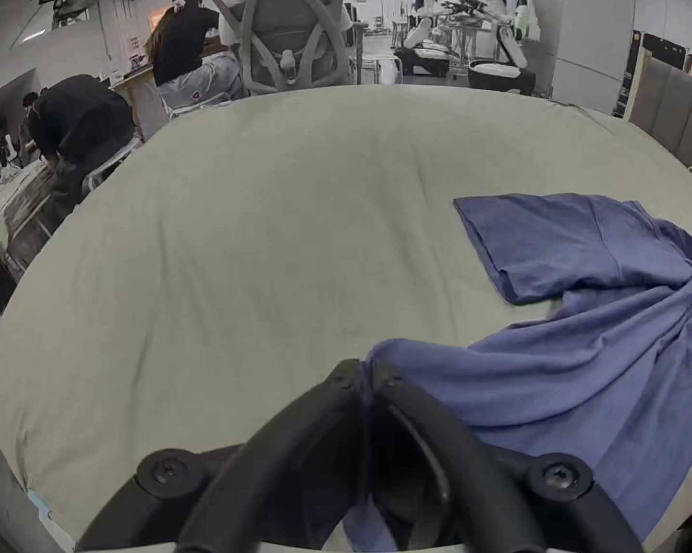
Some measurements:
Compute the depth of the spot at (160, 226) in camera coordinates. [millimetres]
363 mm

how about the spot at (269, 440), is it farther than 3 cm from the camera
yes

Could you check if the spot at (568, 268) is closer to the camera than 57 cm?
yes

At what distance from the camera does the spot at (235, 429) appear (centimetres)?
18.6 cm

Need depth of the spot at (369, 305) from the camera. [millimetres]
250 mm

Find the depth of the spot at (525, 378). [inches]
6.4 in

